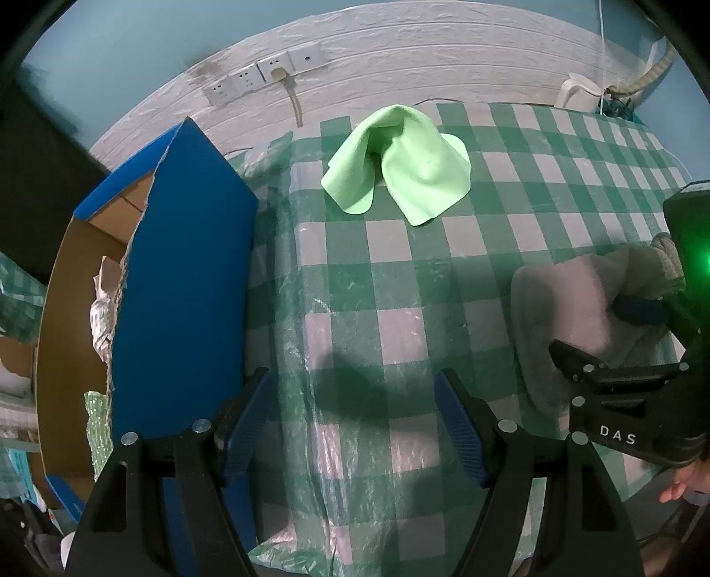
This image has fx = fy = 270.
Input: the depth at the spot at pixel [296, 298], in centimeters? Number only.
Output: 18.1
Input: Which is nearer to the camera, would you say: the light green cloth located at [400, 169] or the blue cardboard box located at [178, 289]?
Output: blue cardboard box
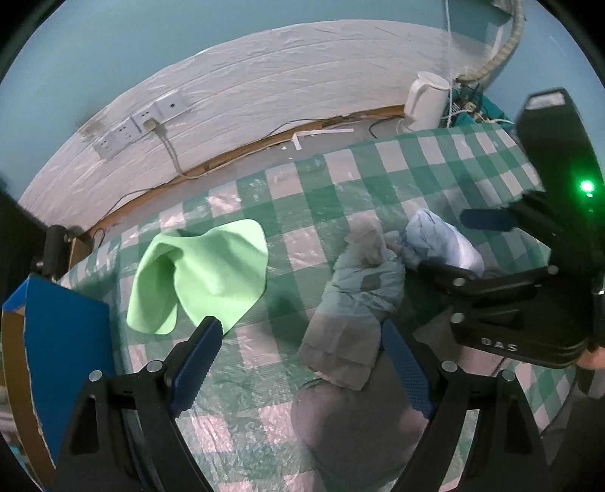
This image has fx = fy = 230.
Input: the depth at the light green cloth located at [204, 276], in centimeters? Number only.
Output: 16.9
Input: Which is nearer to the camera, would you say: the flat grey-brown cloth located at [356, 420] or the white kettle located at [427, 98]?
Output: flat grey-brown cloth
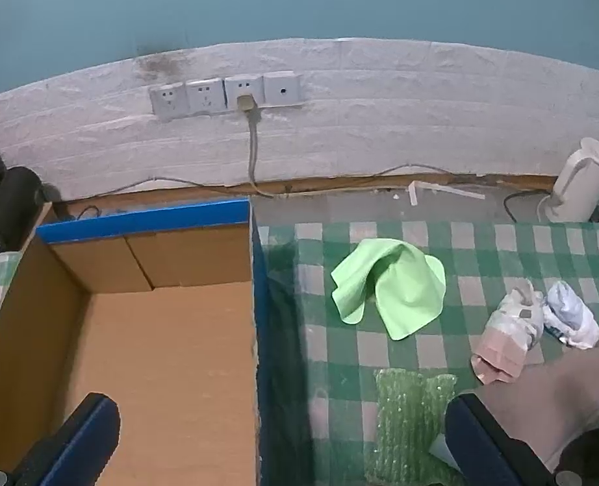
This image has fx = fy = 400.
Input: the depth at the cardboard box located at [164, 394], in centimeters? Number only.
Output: 32.8
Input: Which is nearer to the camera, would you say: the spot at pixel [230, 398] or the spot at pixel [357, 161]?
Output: spot at pixel [230, 398]
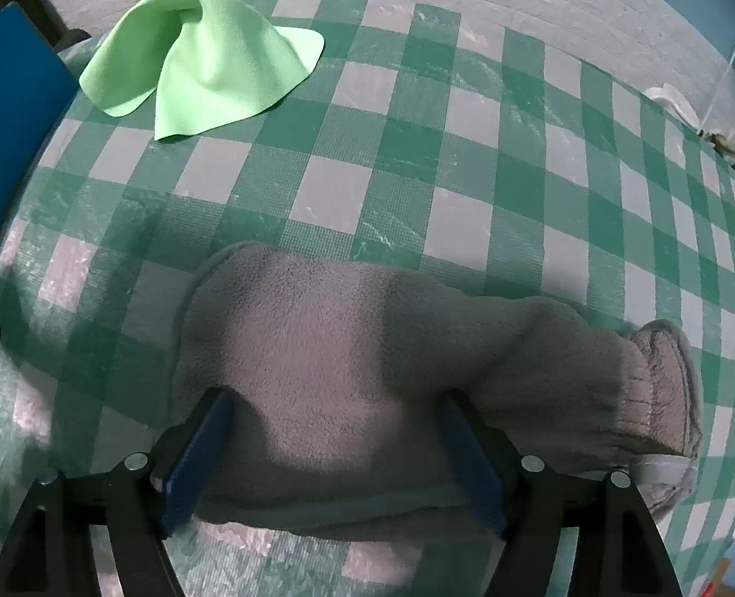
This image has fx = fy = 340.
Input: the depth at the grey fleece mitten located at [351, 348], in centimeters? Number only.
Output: 11.0
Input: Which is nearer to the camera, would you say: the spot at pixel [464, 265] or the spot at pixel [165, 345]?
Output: spot at pixel [165, 345]
